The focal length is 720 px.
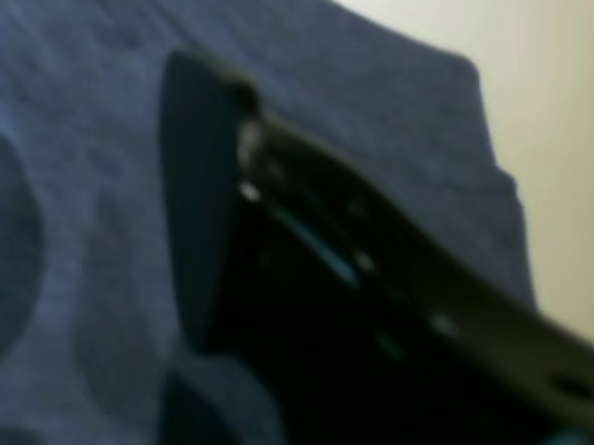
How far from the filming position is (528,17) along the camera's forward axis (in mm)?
186

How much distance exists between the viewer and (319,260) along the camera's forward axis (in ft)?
0.265

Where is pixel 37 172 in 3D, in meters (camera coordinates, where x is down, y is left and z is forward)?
(-0.010, 0.054, 0.144)

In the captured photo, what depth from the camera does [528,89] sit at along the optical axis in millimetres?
185

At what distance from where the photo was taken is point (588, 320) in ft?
0.603

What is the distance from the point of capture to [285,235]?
0.085m

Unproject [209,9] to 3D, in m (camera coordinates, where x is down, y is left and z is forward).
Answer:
(-0.047, 0.019, 0.155)

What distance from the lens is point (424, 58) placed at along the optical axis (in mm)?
171

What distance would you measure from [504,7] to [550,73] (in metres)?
0.018

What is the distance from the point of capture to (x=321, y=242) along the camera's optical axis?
0.262ft

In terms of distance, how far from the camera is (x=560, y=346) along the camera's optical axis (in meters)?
0.069

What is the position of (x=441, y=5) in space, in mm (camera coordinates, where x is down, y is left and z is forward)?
(-51, -32, 180)

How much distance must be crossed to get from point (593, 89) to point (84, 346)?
13.1 cm

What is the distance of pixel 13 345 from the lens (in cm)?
14.0
